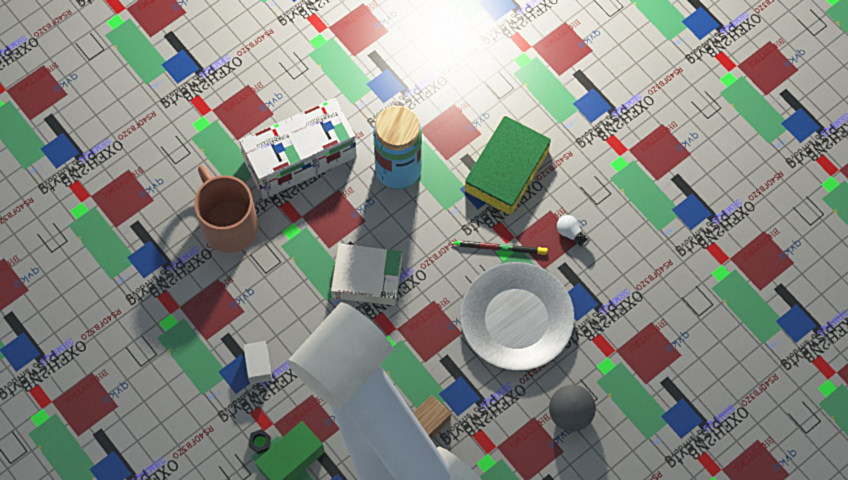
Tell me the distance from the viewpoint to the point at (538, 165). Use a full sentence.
The camera sees the point at (538, 165) at a depth of 2.16 m.
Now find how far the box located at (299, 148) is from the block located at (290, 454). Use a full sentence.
In the real scene, the block located at (290, 454) and the box located at (299, 148) are separated by 0.40 m, point to point.
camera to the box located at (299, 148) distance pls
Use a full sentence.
The z-distance from the camera to the box located at (299, 148) is 2.11 m.
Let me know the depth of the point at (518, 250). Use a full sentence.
From the lens, the point at (518, 250) is about 2.13 m away.
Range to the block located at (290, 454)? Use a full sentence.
The estimated depth of the block located at (290, 454) from the camera is 1.99 m.
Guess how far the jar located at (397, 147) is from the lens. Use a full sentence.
From the viewpoint of this photo, the jar located at (397, 147) is 2.03 m away.
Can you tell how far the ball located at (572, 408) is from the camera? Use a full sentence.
The camera sees the ball located at (572, 408) at a depth of 2.00 m.
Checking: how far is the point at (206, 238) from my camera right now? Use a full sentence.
The point at (206, 238) lies at roughly 2.12 m from the camera.
